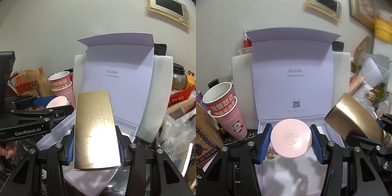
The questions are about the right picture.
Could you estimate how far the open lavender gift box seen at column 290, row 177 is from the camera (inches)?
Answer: It's roughly 7 inches from the lens.
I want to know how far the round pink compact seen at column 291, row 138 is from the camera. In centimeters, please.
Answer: 10 centimeters, roughly.
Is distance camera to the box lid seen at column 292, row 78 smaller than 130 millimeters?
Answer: no
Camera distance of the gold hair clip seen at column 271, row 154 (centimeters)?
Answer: About 21 centimeters.
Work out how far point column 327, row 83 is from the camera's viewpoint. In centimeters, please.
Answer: Approximately 25 centimeters.
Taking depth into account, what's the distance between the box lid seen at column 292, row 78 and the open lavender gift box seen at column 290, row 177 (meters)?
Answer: I'd say 0.26 meters.
